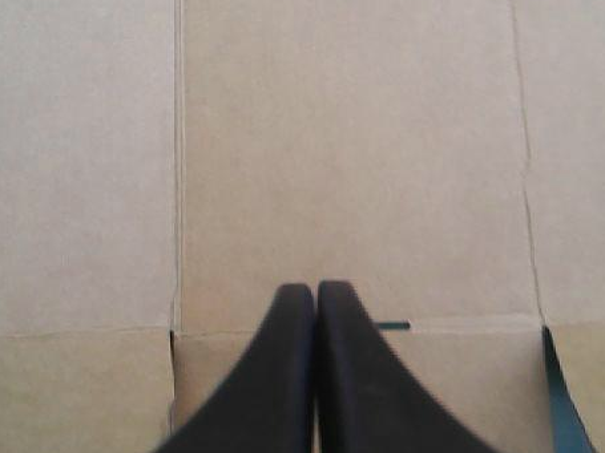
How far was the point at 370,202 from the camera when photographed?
32.7cm

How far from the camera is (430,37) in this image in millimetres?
328

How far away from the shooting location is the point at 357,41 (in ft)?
1.098

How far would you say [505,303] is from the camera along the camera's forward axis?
12.31 inches

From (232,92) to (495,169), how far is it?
0.141m

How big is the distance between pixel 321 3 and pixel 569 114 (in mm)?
138

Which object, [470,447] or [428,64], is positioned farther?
[428,64]

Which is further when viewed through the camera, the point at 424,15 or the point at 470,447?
the point at 424,15

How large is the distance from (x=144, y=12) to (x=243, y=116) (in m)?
0.084

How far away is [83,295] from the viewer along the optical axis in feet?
1.119

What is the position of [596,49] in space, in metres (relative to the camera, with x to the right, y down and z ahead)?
(0.143, -0.086, 0.313)

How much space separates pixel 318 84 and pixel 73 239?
15.0cm

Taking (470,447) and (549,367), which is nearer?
(470,447)

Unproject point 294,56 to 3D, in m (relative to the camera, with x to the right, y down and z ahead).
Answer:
(-0.004, -0.090, 0.341)

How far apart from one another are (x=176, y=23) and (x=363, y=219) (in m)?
0.149

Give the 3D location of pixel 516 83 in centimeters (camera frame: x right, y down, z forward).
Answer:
(10.3, -6.9, 31.2)

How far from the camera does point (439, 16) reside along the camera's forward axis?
0.328 m

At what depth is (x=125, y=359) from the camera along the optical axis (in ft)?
1.063

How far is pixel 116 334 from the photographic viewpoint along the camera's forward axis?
335 mm

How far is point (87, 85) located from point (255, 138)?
99 mm

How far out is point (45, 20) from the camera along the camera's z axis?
361 mm
